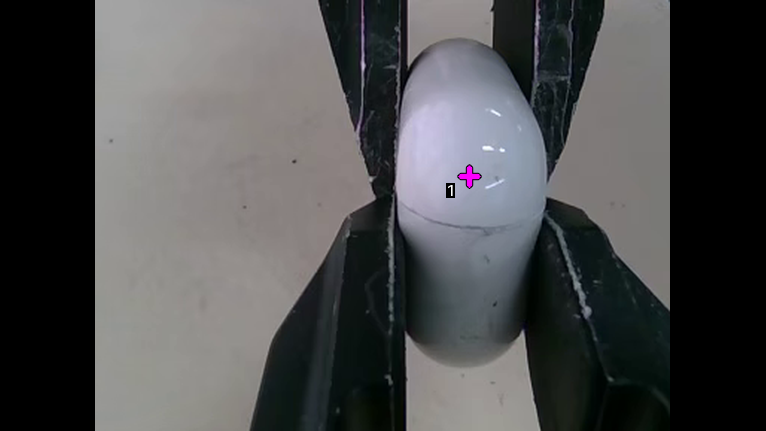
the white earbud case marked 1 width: 1.9 cm
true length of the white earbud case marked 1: 5.0 cm
